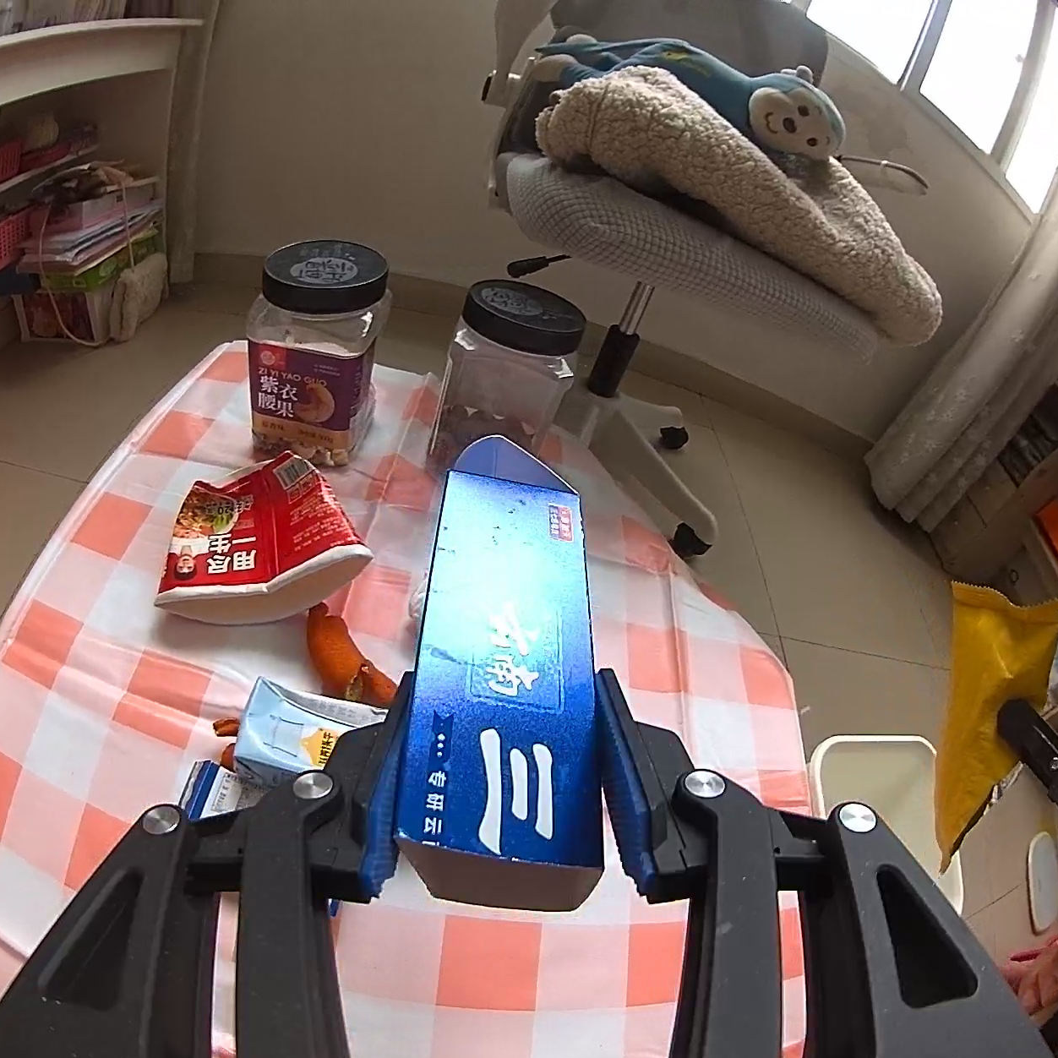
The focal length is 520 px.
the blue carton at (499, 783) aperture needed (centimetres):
3.9
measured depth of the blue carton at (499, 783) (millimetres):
92
